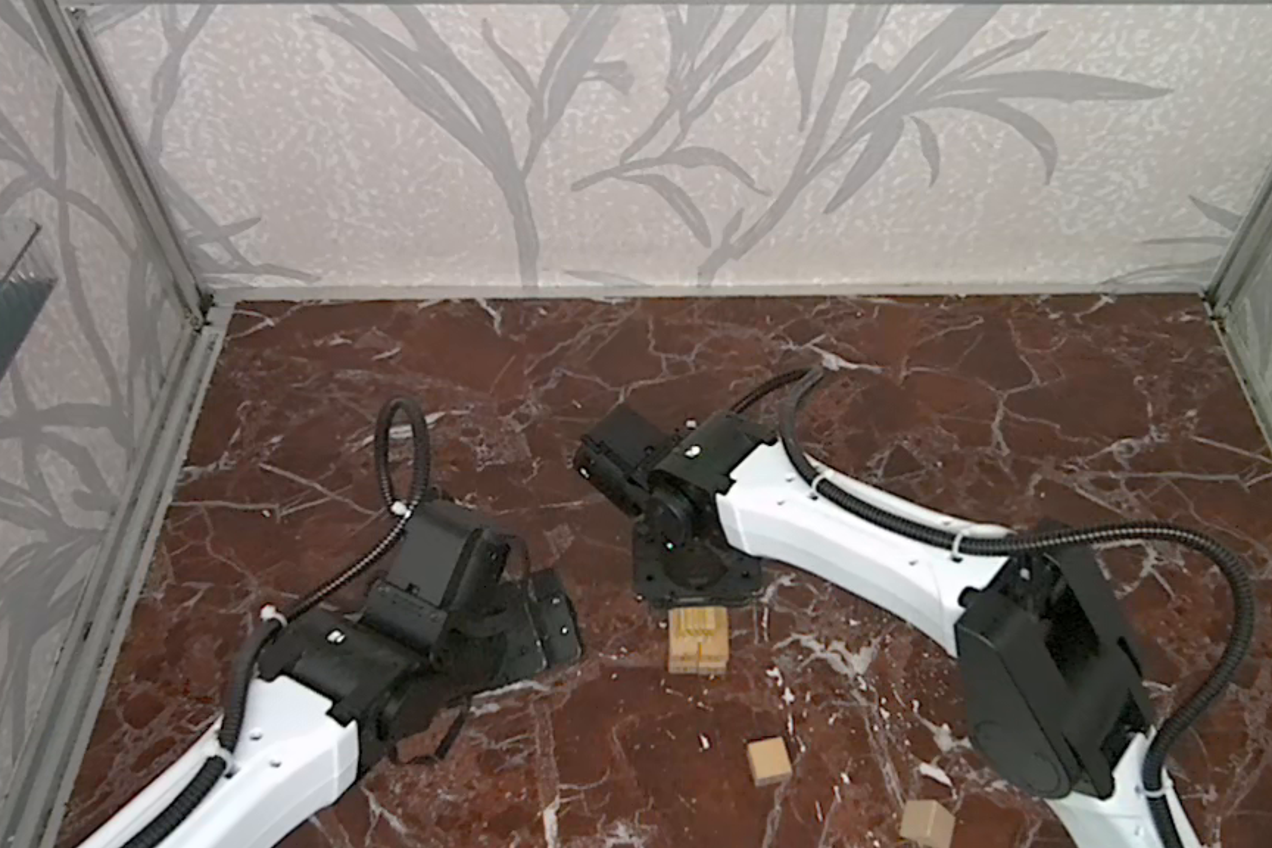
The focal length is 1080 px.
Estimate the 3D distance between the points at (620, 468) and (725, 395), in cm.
39.2
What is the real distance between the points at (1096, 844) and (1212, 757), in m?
0.361
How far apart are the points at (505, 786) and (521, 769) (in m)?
0.019
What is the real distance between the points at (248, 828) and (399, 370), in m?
0.717
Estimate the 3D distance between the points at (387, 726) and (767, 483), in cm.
26.0
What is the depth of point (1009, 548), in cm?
58.2
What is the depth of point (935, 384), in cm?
116.5
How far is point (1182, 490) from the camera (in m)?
1.075
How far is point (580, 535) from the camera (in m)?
1.037
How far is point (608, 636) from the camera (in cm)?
97.2
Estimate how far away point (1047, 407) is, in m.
1.154
